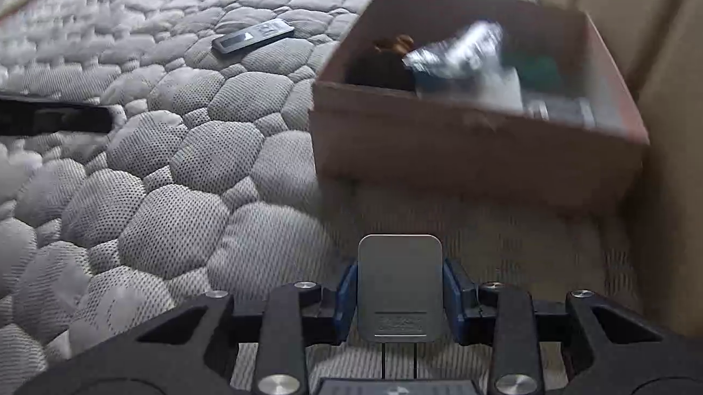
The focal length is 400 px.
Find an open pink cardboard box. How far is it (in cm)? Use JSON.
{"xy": [468, 147], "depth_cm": 22.2}
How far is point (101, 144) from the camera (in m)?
0.27
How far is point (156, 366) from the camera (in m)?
0.05
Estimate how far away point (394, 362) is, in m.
0.18
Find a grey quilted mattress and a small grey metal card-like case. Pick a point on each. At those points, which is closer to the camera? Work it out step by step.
Grey quilted mattress: pixel (186, 142), depth ≈ 27.4 cm
Small grey metal card-like case: pixel (400, 287), depth ≈ 11.9 cm
Depths: 11.9 < 27.4
Closer to the camera: small grey metal card-like case
